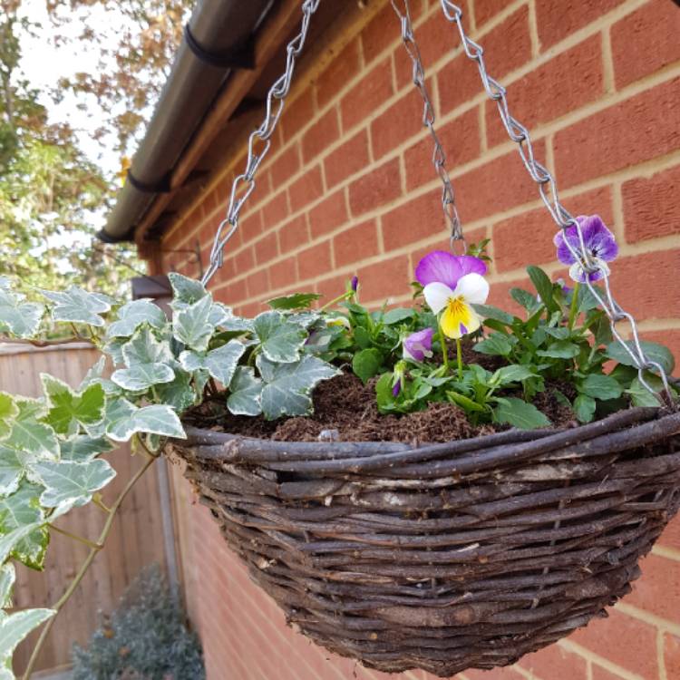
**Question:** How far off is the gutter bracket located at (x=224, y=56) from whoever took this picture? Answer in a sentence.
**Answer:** The gutter bracket located at (x=224, y=56) has a depth from the camera of 147cm.

